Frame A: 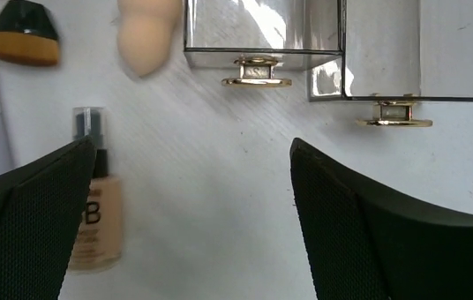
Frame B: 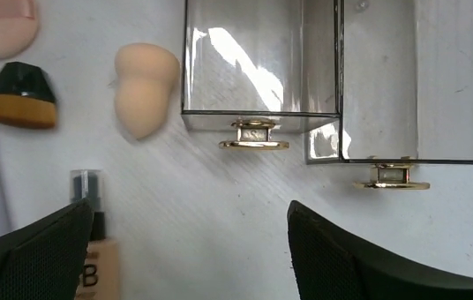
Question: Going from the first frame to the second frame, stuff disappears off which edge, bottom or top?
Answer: bottom

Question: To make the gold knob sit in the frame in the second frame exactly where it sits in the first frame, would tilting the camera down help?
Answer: yes

